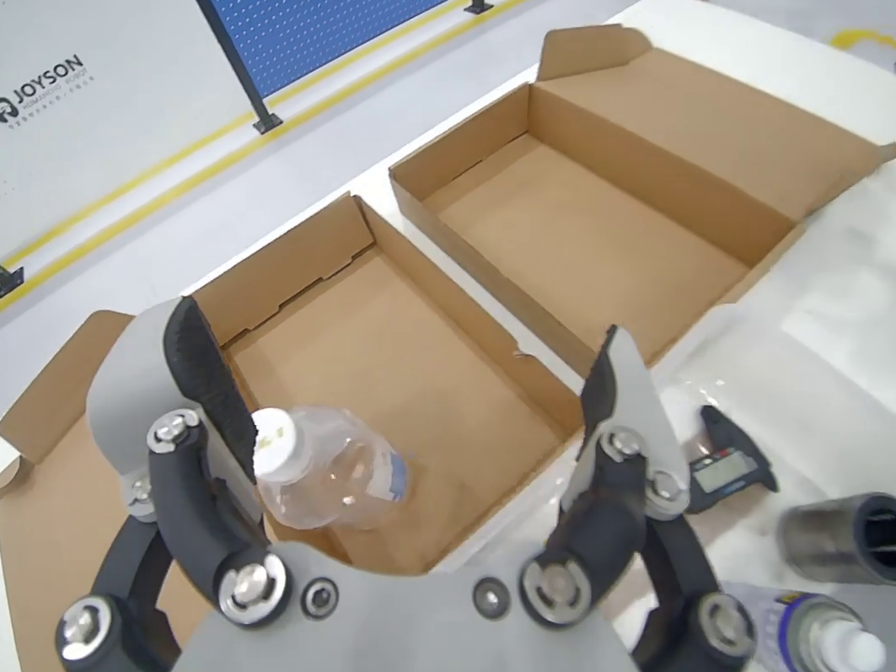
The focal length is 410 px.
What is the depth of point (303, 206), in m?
1.751
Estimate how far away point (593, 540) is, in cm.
6.9
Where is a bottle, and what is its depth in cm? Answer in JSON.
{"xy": [323, 469], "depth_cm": 19.1}
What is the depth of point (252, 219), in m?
1.757
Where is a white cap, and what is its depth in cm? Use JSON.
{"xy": [277, 450], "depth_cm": 17.2}
